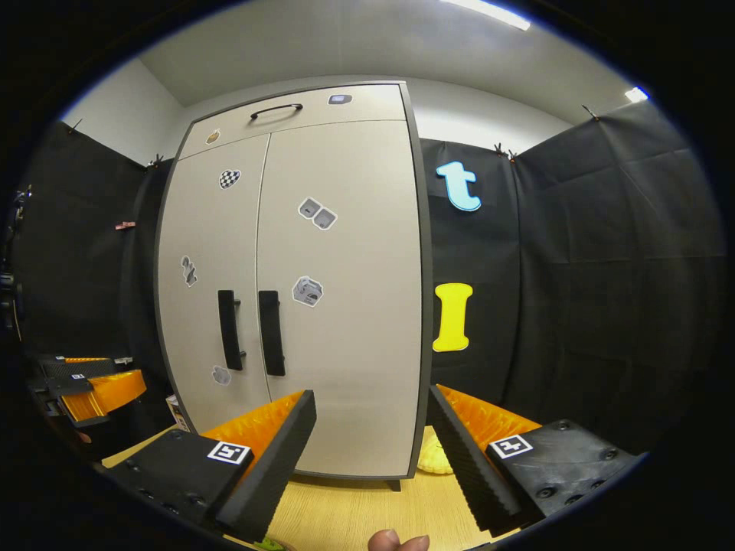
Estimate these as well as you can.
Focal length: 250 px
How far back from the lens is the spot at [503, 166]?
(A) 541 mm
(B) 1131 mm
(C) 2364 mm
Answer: B
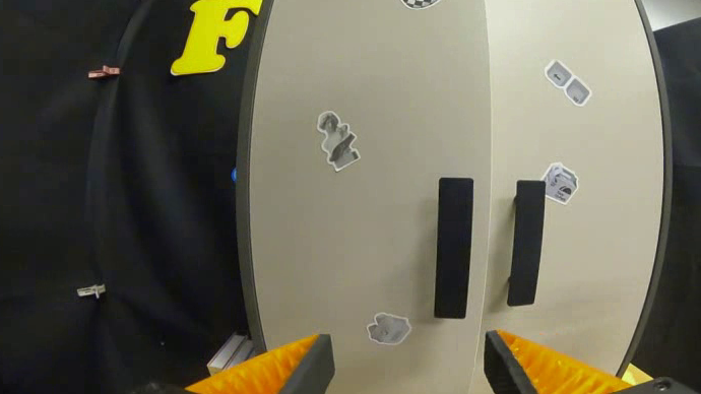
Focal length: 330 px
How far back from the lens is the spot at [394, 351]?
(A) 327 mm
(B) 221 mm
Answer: A
